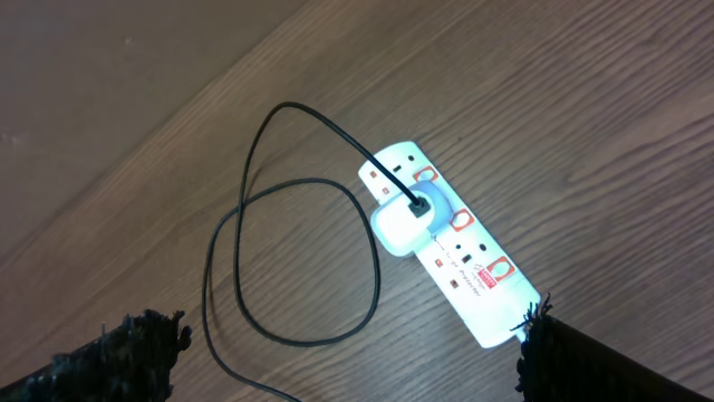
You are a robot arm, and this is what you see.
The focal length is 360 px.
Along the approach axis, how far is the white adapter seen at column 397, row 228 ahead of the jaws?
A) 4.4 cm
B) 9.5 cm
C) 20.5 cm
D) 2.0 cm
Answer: C) 20.5 cm
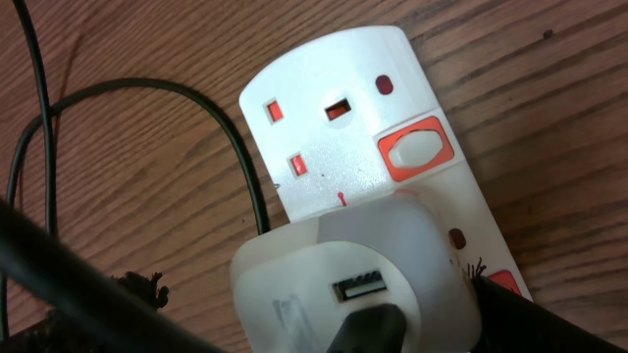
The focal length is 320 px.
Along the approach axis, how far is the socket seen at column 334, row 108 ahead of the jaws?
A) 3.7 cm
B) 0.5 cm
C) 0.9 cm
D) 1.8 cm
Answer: A) 3.7 cm
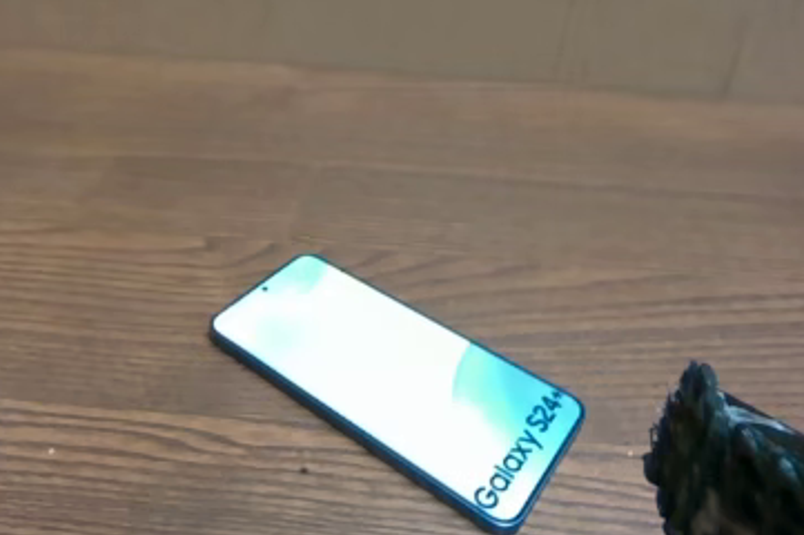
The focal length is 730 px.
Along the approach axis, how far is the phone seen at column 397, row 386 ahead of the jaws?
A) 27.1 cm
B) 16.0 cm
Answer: B) 16.0 cm
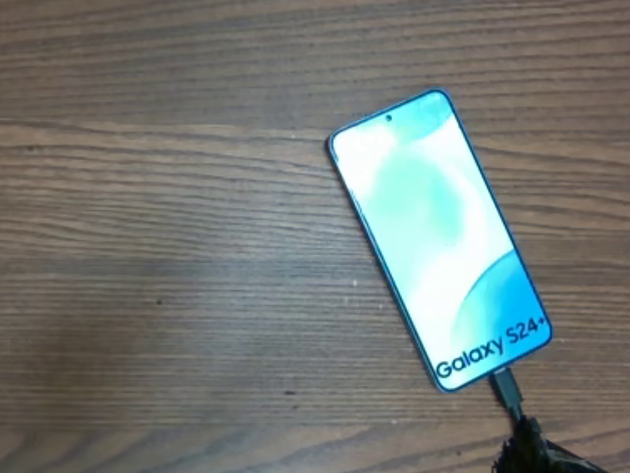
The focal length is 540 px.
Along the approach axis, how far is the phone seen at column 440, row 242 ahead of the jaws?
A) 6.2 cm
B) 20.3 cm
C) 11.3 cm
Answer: B) 20.3 cm
